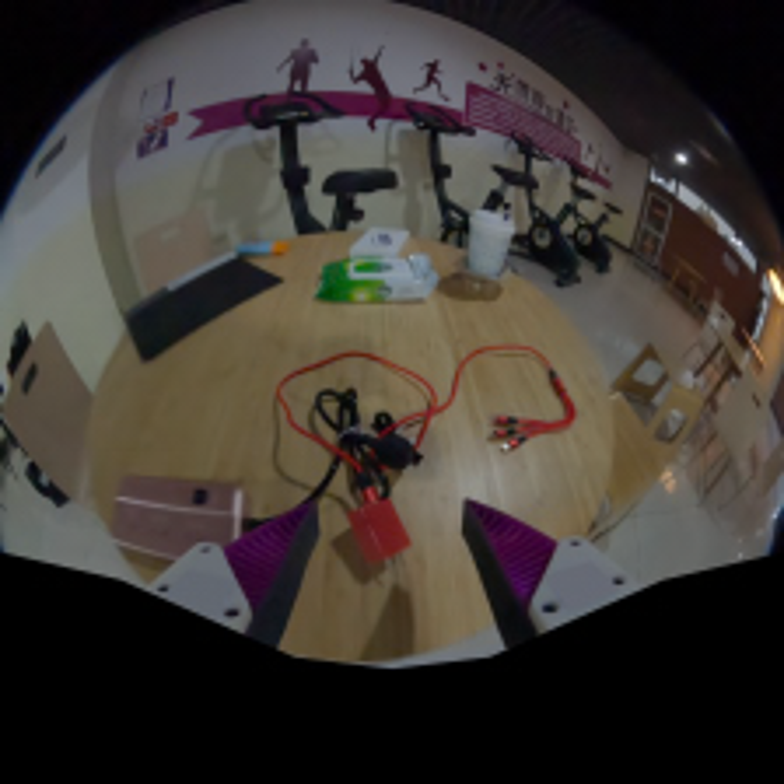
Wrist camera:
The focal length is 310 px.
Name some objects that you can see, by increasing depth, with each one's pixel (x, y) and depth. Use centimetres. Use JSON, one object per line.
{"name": "pink power bank", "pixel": [162, 519], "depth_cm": 20.1}
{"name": "black cable", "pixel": [348, 418], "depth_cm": 33.7}
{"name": "red charging cable", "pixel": [523, 428], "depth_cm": 33.9}
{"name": "black mat", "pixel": [169, 316], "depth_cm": 45.5}
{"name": "white plastic cup", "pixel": [488, 232], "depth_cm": 47.6}
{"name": "green wet wipes pack", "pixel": [393, 278], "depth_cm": 49.7}
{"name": "white box", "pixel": [376, 239], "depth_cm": 65.7}
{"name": "wooden chair", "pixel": [628, 383], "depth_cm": 147.2}
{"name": "exercise bike", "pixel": [544, 239], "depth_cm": 255.8}
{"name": "exercise bike", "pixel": [586, 236], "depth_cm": 309.7}

